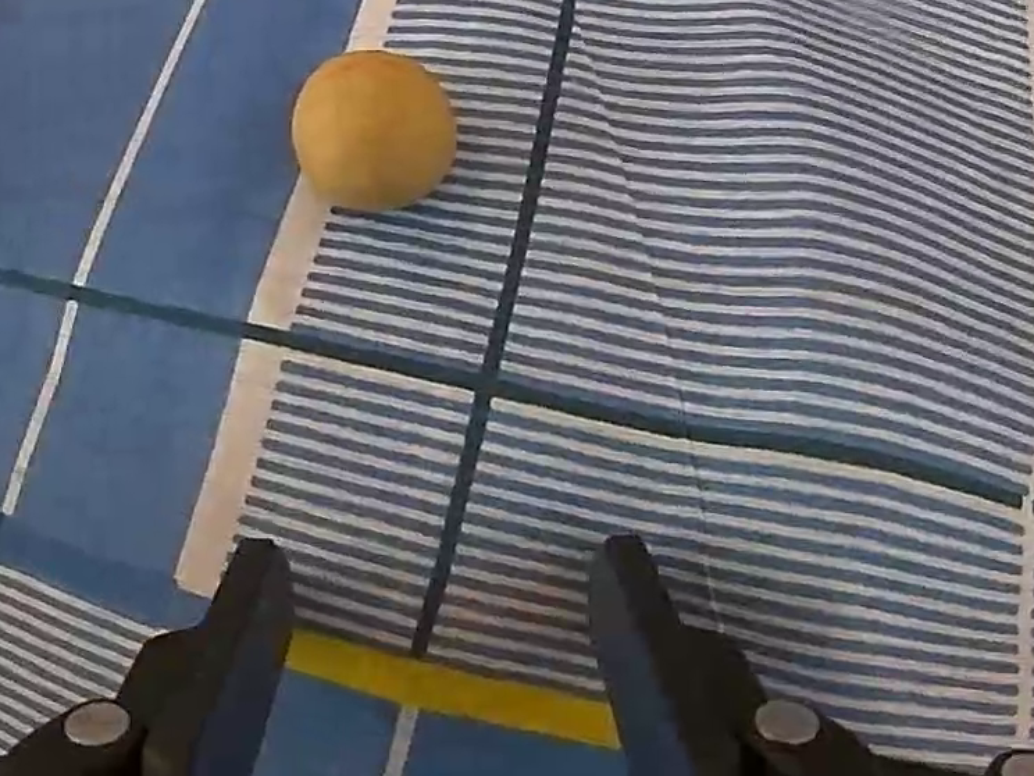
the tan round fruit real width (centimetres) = 3
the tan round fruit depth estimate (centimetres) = 13
